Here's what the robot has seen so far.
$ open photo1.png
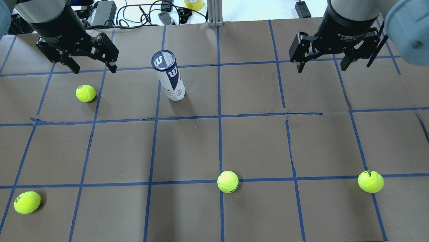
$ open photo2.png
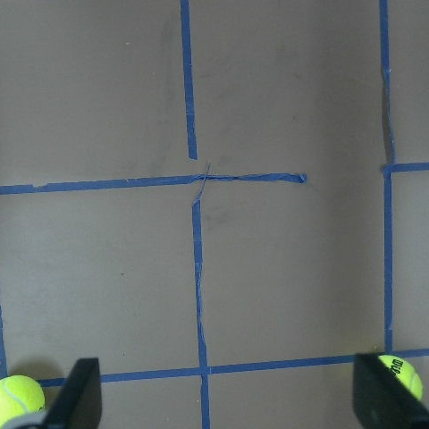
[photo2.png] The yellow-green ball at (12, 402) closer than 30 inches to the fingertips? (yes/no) Yes
